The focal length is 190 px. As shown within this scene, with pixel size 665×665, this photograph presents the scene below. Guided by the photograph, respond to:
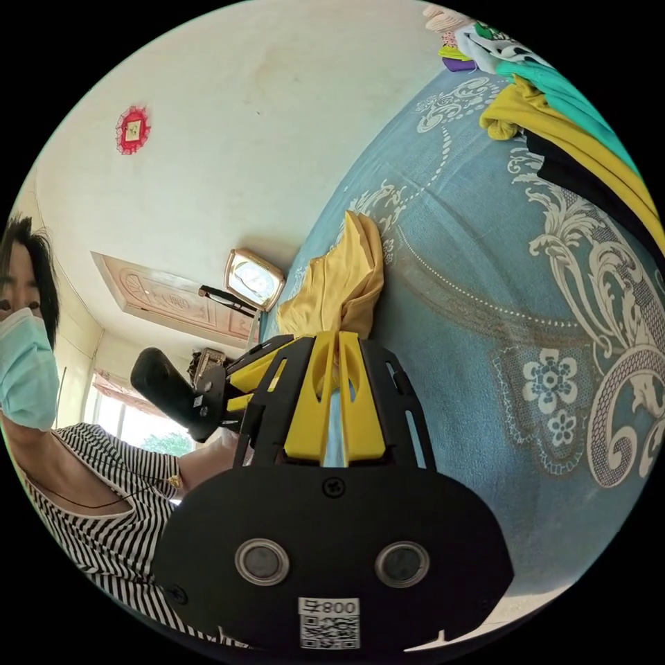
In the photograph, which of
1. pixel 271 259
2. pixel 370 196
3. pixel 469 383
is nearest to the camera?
pixel 469 383

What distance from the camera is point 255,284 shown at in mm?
1102

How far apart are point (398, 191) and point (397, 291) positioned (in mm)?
212

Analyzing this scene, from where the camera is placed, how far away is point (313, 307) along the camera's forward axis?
0.450m

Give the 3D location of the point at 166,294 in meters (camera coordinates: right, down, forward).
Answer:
(-1.547, -0.403, 1.371)

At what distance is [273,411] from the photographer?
0.230ft

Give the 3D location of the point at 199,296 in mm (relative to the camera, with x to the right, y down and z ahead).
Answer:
(-1162, -358, 1418)

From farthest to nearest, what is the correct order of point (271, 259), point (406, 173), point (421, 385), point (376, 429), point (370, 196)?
point (271, 259) → point (370, 196) → point (406, 173) → point (421, 385) → point (376, 429)

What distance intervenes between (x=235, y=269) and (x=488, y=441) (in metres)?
1.222

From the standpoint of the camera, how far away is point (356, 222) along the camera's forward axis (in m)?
0.316

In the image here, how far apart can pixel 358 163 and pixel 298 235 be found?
1.511 ft

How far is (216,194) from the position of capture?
0.641 m

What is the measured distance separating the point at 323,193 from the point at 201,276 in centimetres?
98.3

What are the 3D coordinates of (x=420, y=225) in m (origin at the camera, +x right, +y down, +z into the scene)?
(0.110, -0.143, 0.207)

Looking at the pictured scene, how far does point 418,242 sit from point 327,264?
268mm

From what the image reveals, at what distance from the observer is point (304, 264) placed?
0.739 m

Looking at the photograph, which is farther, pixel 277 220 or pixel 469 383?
pixel 277 220

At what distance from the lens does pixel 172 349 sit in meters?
2.310

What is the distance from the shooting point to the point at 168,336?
76.47 inches

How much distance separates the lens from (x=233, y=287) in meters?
1.131

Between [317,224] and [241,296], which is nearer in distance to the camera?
[317,224]

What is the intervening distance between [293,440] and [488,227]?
0.696 feet
